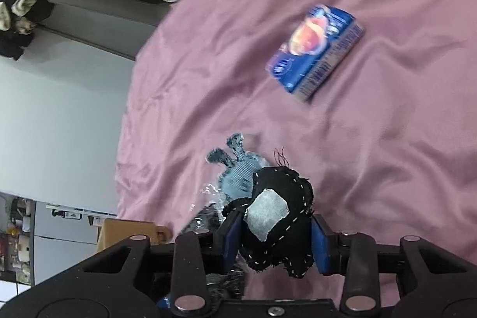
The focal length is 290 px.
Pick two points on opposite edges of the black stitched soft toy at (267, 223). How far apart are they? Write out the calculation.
True size ~ 4.7 cm
Opposite edges: (267, 167), (268, 266)
Size in pixels = sqrt((268 - 267)**2 + (266 - 167)**2) = 99 px
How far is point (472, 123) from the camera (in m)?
0.124
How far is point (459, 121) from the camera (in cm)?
13.0
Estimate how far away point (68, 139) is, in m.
1.230
